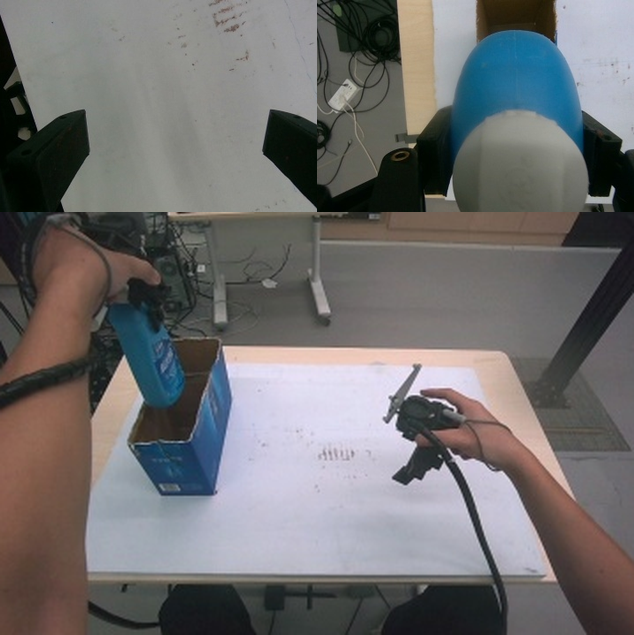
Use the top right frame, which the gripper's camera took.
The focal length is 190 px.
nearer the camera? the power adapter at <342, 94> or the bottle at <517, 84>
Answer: the bottle
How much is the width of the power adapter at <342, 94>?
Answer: 10 centimeters
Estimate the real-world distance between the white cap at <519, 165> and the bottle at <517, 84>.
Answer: 3 centimeters
